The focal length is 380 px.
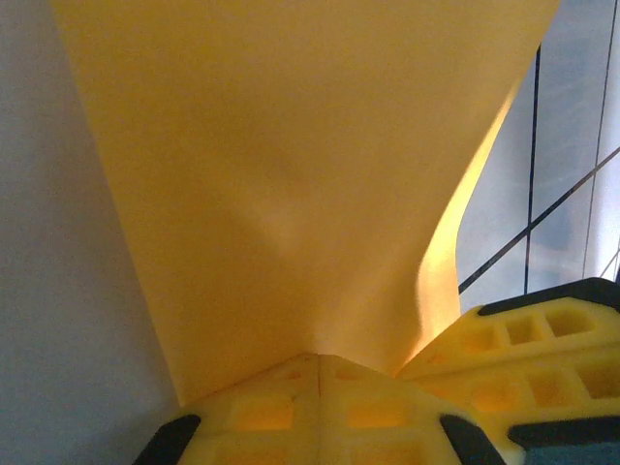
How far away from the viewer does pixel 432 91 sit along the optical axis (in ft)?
0.345

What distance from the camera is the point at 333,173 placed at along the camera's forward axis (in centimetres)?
8.6

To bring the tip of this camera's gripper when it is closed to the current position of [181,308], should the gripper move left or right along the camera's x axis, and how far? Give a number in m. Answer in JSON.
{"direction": "left", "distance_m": 0.024}

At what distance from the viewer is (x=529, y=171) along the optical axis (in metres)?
0.164

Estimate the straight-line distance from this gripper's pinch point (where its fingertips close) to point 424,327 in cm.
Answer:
5.0

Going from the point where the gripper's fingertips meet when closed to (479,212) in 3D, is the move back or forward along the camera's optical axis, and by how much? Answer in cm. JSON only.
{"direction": "forward", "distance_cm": 4.6}

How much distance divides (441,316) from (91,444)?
0.109 metres

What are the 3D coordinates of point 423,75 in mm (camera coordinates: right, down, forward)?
(31, -42, 101)

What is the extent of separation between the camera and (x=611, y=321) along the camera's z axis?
0.096 metres

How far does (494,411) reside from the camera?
92 millimetres

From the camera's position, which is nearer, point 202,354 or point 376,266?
point 202,354

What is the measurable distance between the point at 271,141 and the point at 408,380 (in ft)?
0.258

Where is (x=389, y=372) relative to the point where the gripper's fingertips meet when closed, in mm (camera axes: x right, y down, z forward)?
(24, 8, 24)

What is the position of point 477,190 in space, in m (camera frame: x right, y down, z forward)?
(0.060, -0.016, 0.135)

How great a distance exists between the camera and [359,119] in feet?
0.290

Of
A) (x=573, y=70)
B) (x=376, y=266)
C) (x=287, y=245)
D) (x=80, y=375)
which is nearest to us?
(x=80, y=375)

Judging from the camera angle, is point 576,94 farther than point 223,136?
Yes

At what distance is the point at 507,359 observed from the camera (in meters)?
0.099

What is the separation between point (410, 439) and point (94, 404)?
5.1cm

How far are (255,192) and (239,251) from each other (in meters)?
0.012

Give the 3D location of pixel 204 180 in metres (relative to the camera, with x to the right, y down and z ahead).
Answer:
(-0.018, -0.009, 0.066)

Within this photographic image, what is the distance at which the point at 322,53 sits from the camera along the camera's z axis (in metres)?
0.078

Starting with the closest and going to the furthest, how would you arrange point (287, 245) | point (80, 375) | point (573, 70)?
point (80, 375), point (287, 245), point (573, 70)

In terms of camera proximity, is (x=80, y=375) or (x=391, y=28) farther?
(x=391, y=28)

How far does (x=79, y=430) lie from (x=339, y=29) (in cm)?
8.8

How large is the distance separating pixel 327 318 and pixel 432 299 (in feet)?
0.163

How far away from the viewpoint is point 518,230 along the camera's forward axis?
0.168m
